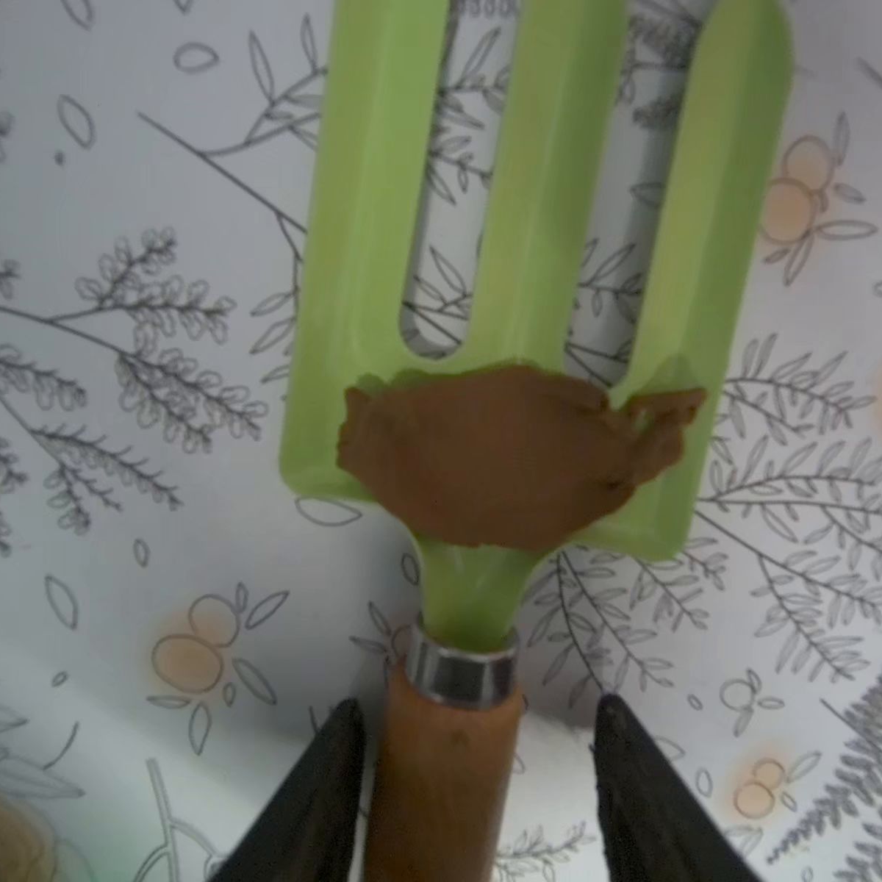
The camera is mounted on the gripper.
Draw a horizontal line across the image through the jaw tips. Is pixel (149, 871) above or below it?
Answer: below
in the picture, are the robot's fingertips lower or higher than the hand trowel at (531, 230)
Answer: lower
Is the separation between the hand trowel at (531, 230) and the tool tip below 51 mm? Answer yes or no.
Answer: no
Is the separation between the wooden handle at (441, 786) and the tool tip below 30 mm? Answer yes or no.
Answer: yes
